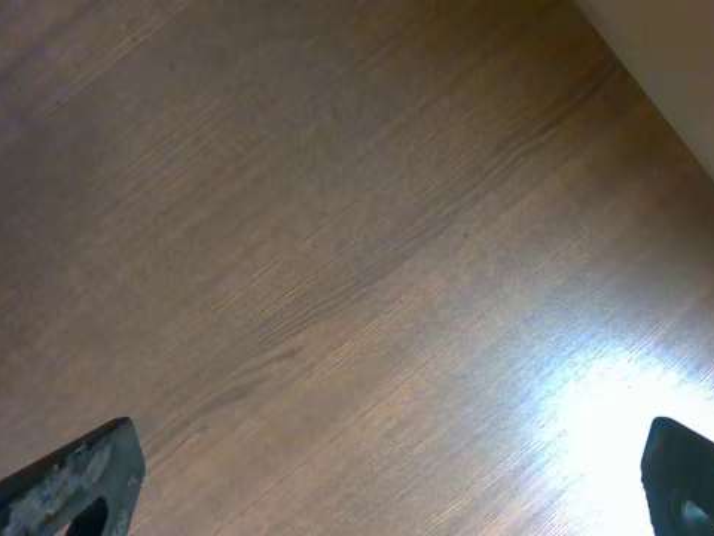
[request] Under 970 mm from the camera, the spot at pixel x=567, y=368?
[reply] yes
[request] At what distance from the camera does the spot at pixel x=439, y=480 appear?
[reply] That's 402 mm.
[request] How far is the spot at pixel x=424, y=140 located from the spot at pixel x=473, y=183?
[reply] I get 55 mm.
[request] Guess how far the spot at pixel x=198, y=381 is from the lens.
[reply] Looks like 403 mm.
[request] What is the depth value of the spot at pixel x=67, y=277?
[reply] Close to 404 mm.
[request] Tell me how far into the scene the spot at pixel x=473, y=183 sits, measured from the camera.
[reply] Close to 404 mm.
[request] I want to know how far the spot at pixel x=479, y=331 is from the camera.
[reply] Depth: 403 mm.
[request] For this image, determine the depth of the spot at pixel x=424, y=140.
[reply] Roughly 404 mm from the viewpoint.
